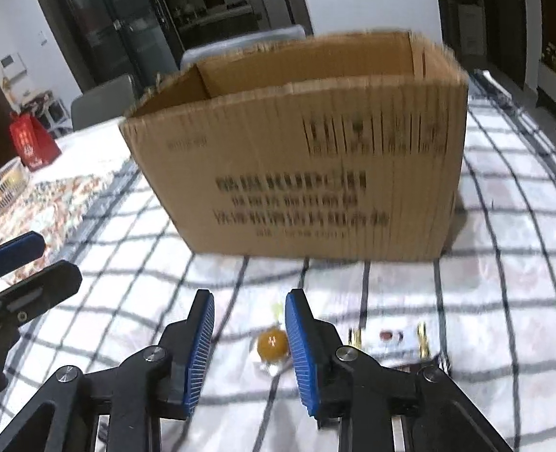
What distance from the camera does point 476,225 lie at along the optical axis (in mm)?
233

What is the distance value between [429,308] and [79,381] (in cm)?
21.8

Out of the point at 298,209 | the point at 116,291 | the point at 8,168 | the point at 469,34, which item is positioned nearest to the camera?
the point at 298,209

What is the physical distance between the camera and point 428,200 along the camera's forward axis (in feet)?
0.569

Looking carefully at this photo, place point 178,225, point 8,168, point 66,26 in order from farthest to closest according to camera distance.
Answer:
point 66,26, point 8,168, point 178,225

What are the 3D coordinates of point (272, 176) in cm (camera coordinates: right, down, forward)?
(-0.3, -3.1, 18.9)

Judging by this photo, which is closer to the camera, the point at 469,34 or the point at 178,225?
the point at 178,225

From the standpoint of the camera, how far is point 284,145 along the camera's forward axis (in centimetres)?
16.9

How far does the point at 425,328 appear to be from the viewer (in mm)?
187

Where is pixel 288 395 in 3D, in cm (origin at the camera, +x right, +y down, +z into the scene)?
(1.0, 11.6, 18.0)

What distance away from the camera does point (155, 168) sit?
0.207 meters

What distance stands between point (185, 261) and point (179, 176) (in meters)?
0.110

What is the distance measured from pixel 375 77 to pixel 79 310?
0.397 meters

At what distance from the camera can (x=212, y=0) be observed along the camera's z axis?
113.11 inches

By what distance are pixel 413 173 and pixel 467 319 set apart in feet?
0.389

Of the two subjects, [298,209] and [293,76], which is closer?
[298,209]

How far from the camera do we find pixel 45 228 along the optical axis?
426 mm

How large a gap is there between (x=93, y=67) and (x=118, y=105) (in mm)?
1292

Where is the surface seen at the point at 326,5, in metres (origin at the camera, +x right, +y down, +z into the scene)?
(0.232, -0.934, 1.006)

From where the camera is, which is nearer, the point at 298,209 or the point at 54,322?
the point at 298,209

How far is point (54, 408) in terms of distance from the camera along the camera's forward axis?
4.8cm

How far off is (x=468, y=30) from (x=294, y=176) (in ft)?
11.397

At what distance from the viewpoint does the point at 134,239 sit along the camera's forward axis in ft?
1.092
